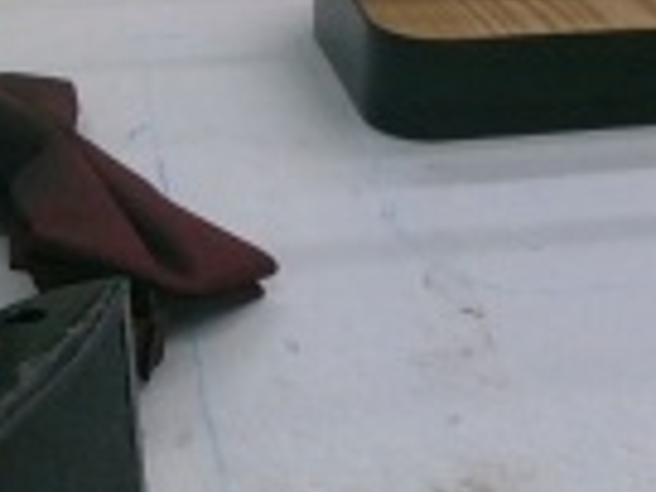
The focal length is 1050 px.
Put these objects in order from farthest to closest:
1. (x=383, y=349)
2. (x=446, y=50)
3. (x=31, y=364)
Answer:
(x=446, y=50) > (x=383, y=349) > (x=31, y=364)

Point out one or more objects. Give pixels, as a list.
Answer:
- bow tie [45, 190]

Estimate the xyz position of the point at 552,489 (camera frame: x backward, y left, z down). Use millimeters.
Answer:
(-186, -41, 44)

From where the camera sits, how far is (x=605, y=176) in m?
0.286

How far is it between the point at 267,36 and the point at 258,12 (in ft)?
0.077

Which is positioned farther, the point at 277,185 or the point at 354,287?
the point at 277,185

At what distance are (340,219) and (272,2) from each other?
0.489ft

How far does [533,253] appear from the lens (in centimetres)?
25.3

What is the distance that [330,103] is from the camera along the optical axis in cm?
31.7

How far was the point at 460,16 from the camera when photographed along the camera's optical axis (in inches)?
14.00

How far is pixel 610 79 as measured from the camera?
0.300m

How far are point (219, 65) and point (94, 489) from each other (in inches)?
10.24

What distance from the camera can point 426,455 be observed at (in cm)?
19.4

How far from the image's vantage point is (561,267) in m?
0.248

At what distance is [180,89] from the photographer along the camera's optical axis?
32.1 centimetres

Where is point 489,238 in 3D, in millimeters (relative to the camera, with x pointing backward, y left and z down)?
(-258, -41, -2)

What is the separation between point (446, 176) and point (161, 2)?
0.489 feet

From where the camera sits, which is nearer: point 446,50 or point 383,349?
point 383,349
